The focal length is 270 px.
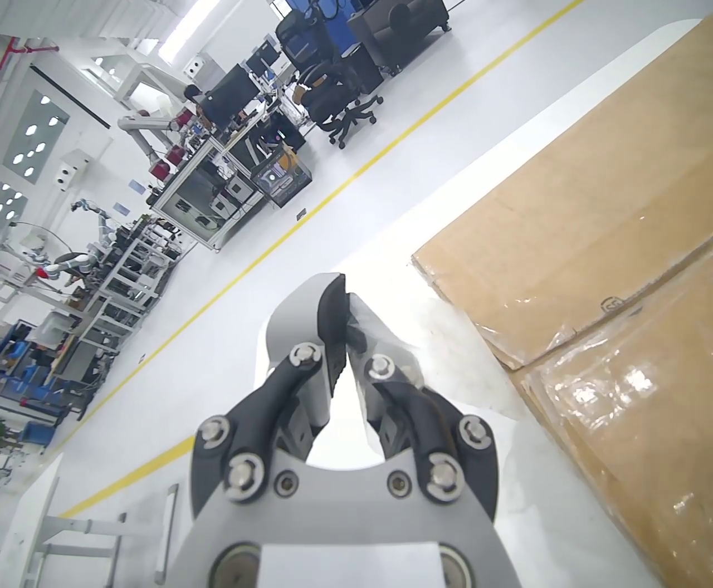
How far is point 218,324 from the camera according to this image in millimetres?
2316

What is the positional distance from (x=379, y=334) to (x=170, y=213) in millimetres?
3842

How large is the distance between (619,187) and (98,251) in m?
5.680

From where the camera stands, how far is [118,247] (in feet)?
13.685

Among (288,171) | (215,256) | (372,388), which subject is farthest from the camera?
(215,256)

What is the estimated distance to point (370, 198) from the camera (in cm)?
185.7

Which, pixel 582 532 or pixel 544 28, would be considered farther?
pixel 544 28

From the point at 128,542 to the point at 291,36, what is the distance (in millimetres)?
4676

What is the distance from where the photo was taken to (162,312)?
3.695m

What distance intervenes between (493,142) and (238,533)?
1.785 m

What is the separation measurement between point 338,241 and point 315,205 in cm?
73.1

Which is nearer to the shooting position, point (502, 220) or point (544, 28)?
point (502, 220)

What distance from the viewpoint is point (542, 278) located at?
0.148 meters

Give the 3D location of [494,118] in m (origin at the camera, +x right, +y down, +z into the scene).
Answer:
(0.853, -1.031, 1.488)

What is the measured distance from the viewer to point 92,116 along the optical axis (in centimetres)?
435.6

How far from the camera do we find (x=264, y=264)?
236.4cm

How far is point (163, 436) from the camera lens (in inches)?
74.13

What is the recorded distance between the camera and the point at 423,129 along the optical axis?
75.38 inches

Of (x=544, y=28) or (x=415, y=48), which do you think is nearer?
(x=544, y=28)

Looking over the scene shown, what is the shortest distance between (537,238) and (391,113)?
2.787m

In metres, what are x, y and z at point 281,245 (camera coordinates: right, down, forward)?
(-0.586, -0.448, 2.356)

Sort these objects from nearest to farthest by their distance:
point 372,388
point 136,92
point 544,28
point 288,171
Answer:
point 372,388
point 544,28
point 288,171
point 136,92

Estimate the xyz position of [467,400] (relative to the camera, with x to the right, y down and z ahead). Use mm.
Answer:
(133, 115, 290)
